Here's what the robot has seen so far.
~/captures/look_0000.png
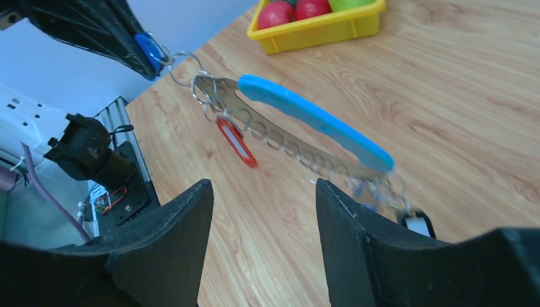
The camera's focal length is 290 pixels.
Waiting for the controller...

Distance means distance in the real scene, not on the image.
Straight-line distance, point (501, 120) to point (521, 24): 16.7 cm.
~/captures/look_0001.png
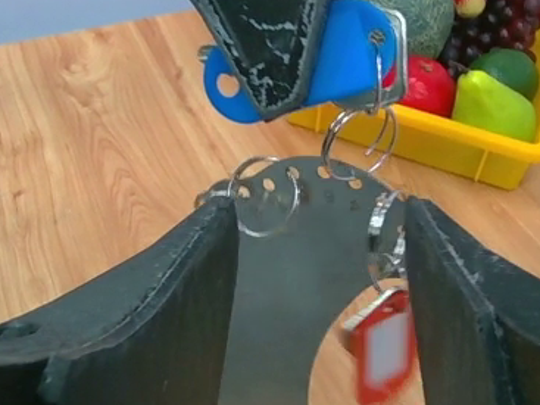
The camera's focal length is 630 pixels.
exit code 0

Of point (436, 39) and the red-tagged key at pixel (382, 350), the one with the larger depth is point (436, 39).
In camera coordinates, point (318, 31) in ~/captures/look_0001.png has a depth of 14.0 cm.
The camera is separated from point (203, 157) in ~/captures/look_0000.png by 50.1 cm.
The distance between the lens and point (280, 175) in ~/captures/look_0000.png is 41.5 cm.
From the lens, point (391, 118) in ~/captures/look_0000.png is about 39.3 cm away.
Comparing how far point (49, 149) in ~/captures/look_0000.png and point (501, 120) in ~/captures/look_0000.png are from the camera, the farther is point (49, 149) in ~/captures/look_0000.png.
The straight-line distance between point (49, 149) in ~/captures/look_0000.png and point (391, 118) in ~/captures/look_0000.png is 48.8 cm.
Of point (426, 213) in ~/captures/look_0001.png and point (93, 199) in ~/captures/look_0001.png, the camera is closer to point (426, 213) in ~/captures/look_0001.png.
